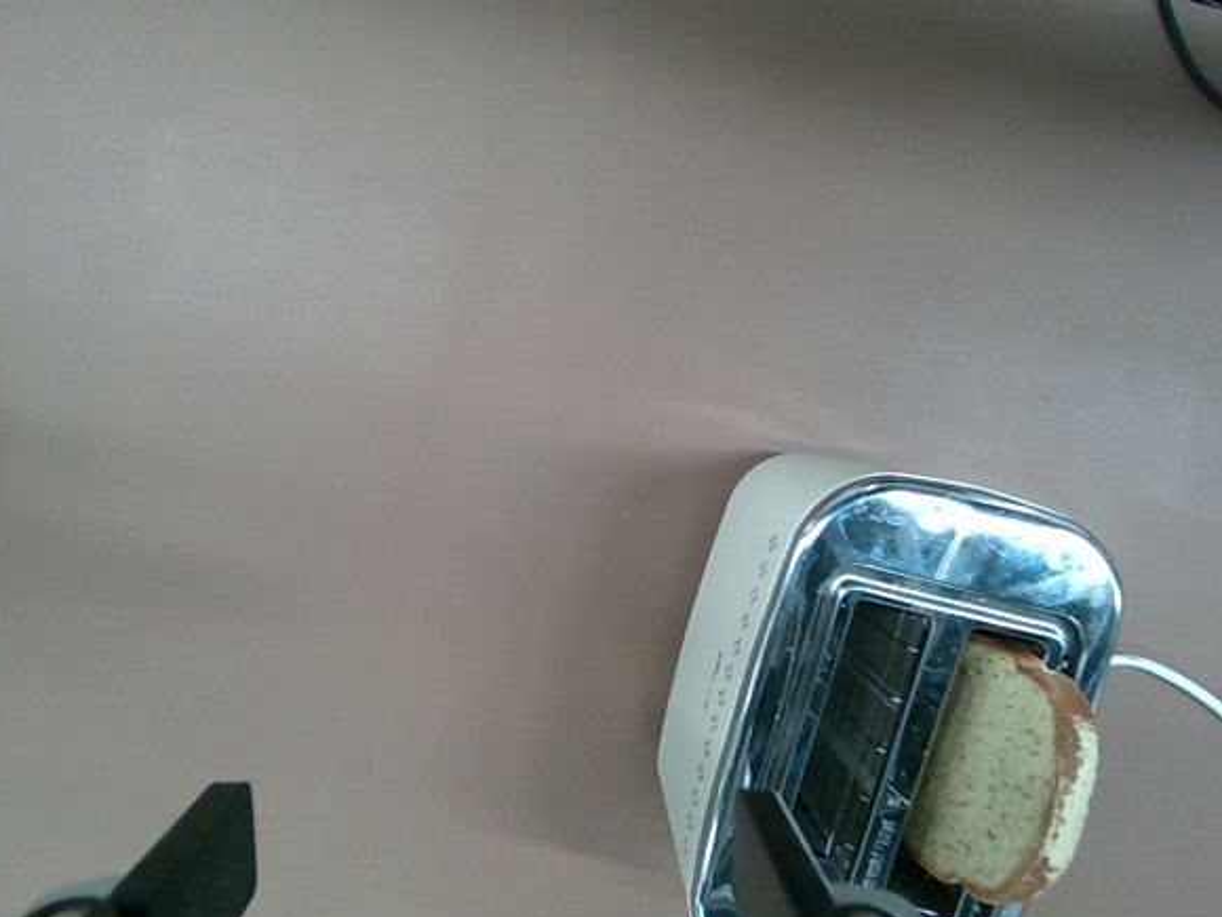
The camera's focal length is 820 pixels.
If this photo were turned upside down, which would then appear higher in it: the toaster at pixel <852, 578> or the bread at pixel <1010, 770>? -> the bread
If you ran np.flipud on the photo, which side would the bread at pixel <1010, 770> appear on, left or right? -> right
